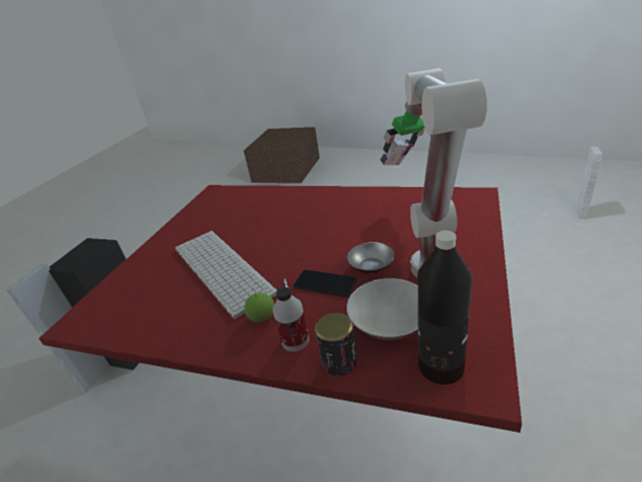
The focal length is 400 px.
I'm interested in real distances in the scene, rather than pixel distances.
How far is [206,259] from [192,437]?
40.00 inches

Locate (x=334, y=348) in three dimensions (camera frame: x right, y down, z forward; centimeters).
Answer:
(2.6, 20.5, 77.0)

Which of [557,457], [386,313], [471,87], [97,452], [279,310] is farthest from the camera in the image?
[97,452]

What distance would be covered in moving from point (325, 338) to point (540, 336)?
163.3 cm

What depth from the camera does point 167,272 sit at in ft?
3.99

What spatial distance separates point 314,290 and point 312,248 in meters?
0.20

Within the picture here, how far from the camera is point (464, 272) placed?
64.7cm

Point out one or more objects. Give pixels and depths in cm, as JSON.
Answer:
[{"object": "bowl", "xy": [370, 257], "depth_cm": 112.7}, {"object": "box", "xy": [396, 152], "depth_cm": 126.5}, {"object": "bottle", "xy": [443, 311], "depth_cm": 66.6}]

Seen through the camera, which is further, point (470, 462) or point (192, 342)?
point (470, 462)

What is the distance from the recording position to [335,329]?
0.78 m

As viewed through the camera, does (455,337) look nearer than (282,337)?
Yes

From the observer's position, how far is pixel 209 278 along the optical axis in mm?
1130

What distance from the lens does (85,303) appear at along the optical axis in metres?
1.14

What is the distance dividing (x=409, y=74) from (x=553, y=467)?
1.47 meters

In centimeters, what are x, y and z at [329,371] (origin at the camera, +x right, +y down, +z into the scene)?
(1.7, 26.2, 81.5)

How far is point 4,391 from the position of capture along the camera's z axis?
7.118 feet

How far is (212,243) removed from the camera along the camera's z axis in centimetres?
128.5

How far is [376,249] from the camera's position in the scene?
3.701 feet
